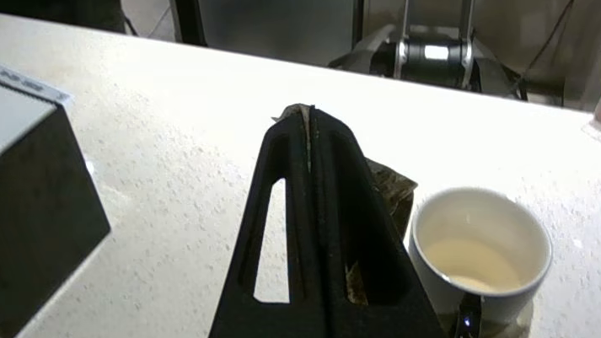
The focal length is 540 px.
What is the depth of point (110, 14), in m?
1.017
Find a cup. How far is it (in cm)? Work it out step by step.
Pixel: (480, 239)
Edges: (449, 190), (515, 320)
Span in the image = sqrt((515 - 449)^2 + (320 - 190)^2) = 146 px
True span: about 9.6 cm
Depth = focal length * true span / span in the image = 540 * 9.6 / 146 = 35.5 cm
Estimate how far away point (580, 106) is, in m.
1.426
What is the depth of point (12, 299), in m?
0.430
